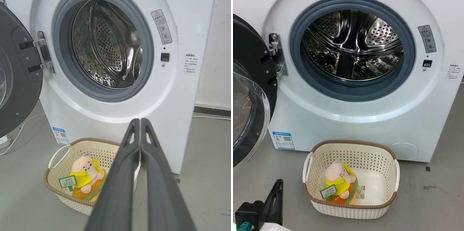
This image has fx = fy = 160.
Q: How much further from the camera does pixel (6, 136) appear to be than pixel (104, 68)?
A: About 6.4in further away.
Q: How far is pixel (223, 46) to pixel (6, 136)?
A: It comes to 52.1in.
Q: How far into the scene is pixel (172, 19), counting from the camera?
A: 13.9in from the camera.
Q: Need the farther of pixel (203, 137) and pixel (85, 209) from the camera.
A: The farther one is pixel (203, 137).
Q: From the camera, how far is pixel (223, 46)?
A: Its depth is about 29.0in.
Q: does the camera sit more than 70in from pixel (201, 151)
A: No.
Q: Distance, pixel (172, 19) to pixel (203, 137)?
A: The distance is about 26.4in.
